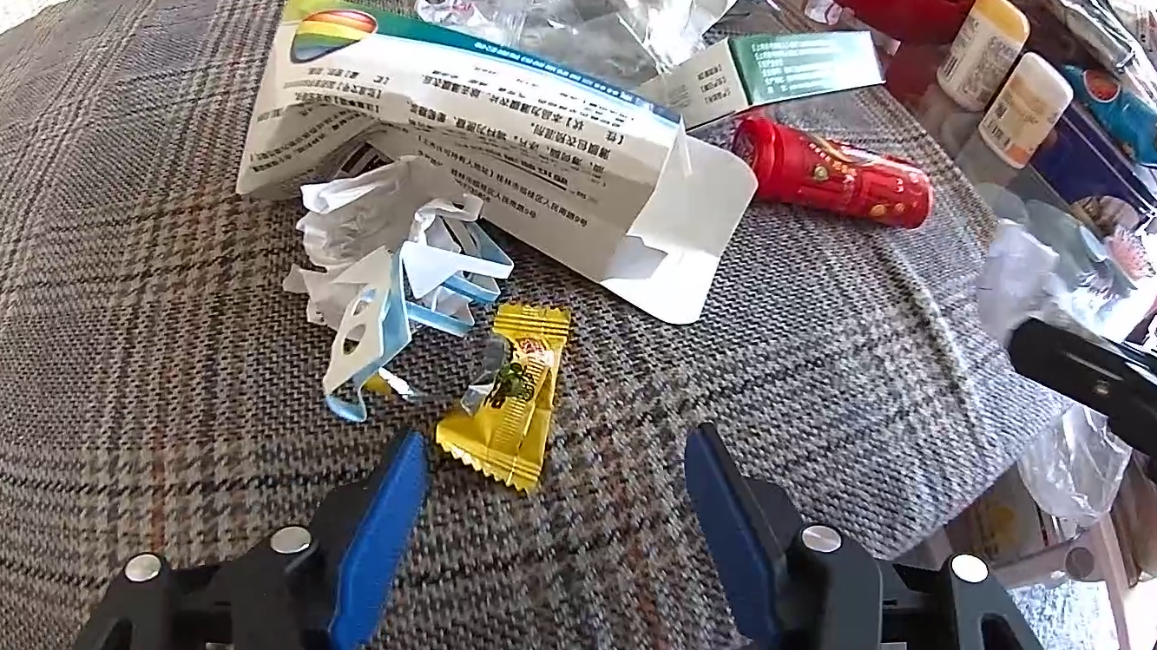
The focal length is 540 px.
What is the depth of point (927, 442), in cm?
14.6
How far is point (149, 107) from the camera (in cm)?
18.9
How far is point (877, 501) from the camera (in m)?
0.13
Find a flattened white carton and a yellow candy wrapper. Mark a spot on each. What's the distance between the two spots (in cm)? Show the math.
Flattened white carton: pixel (471, 123), depth ~ 11.6 cm
Yellow candy wrapper: pixel (507, 405), depth ~ 12.6 cm
Difference across the image ~ 6.6 cm
Depth difference = 12.6 - 11.6 = 1.0 cm
Total distance = sqrt(difference across the image**2 + depth difference**2) = sqrt(6.6**2 + 1.0**2) = 6.7 cm
